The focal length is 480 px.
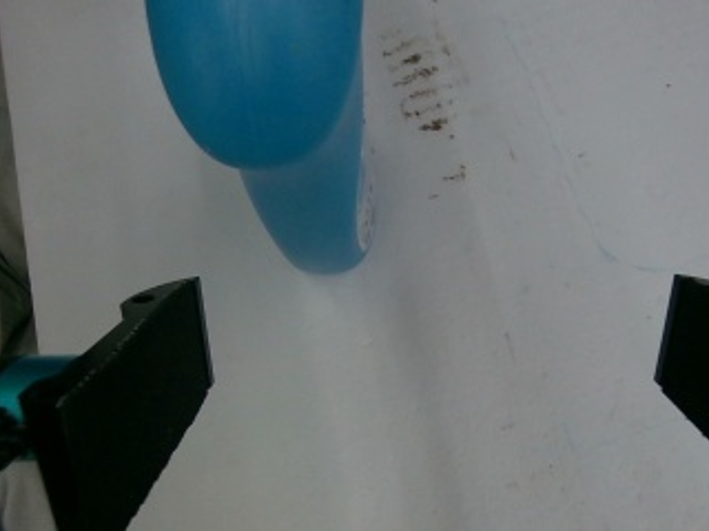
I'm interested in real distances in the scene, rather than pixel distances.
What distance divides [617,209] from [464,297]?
3.93 inches

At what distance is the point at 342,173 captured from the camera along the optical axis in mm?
162

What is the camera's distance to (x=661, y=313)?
0.24 m

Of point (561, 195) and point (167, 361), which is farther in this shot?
point (561, 195)

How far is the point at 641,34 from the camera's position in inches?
11.13

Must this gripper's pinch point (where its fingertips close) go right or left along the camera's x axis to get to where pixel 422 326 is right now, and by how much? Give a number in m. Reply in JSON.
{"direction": "right", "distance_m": 0.020}

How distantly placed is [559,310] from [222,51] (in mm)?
209

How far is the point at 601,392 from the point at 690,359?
0.17 meters

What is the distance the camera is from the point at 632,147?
0.27 meters

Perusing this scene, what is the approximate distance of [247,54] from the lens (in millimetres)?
104

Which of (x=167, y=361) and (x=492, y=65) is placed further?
(x=492, y=65)

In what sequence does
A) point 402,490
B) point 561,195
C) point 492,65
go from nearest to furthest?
point 402,490 → point 561,195 → point 492,65

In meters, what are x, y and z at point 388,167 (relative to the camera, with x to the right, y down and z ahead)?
(0.020, -0.056, 0.272)

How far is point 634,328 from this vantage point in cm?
24.2

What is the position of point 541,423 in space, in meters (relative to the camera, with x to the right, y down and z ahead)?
(0.093, 0.079, 0.235)

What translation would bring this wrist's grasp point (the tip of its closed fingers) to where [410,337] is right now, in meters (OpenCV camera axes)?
(0.015, 0.031, 0.137)

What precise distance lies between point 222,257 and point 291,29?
177 millimetres

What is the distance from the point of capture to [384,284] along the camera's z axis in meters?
0.26

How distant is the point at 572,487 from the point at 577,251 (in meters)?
0.12

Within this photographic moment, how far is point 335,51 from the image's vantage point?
11.0 cm

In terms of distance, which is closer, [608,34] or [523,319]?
[523,319]

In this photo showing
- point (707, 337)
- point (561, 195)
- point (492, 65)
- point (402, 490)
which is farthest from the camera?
point (492, 65)

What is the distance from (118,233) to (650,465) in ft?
0.99

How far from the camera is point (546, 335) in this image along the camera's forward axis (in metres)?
0.24

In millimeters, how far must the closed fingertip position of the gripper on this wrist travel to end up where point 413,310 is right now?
142

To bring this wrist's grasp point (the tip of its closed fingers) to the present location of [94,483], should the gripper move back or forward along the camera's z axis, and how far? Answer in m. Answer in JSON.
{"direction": "back", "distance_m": 0.047}

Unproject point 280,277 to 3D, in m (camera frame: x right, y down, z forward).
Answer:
(-0.039, 0.007, 0.261)
